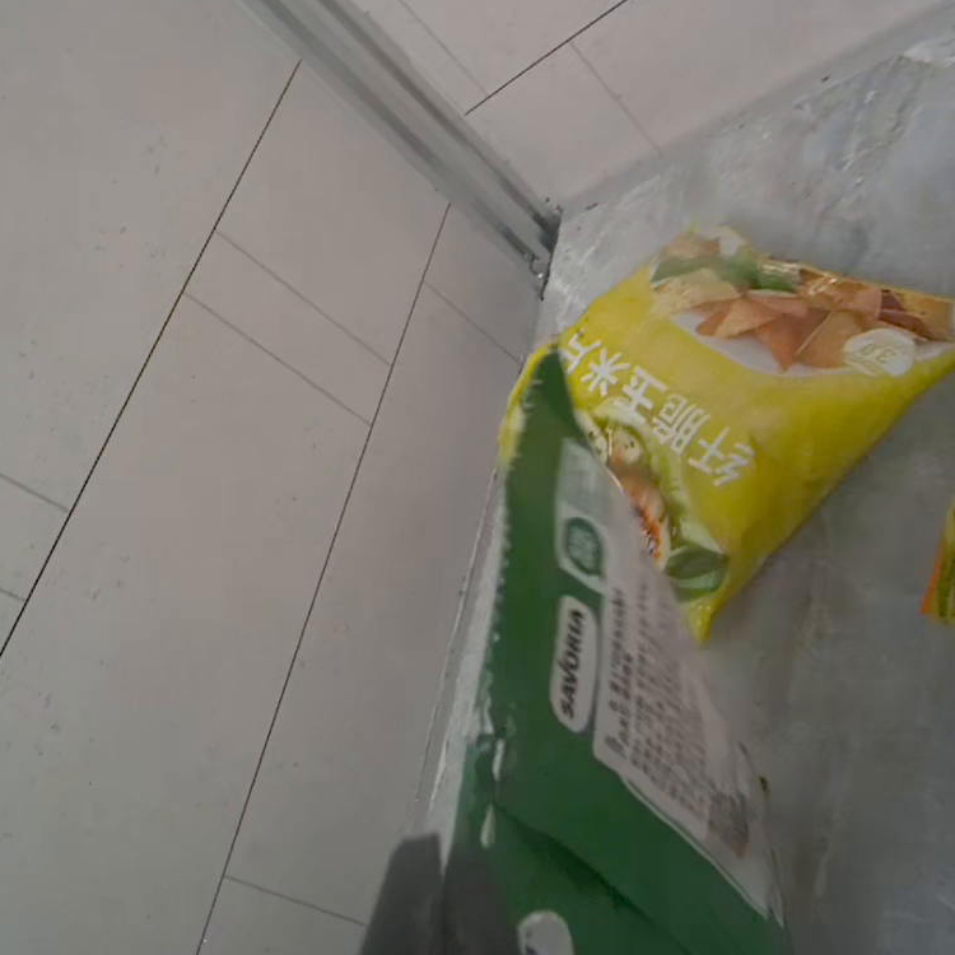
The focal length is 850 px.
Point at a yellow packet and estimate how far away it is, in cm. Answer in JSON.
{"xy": [741, 367], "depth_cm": 27.2}
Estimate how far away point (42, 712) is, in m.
0.320
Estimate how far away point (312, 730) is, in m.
0.392
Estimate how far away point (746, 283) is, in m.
0.295
